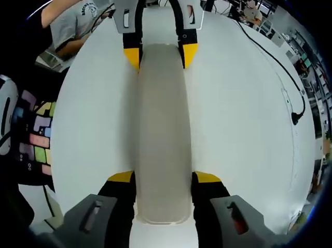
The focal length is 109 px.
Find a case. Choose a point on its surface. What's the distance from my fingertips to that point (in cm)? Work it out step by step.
Where the fingertips would meet: at (174, 167), depth ~ 12.8 cm
Case: at (161, 129), depth ~ 10.0 cm
Forward = object depth - fingertip depth = 10.0 - 12.8 = -2.8 cm
Right of the fingertips ~ -1.4 cm
Down from the fingertips ~ -5.0 cm
Distance = sqrt(forward**2 + right**2 + down**2) = sqrt((-2.8)**2 + (-1.4)**2 + (-5.0)**2) = 5.9 cm
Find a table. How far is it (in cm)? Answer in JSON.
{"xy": [238, 118], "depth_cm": 13.7}
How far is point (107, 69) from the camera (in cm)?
15.9
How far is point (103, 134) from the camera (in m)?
0.132
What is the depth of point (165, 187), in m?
0.082
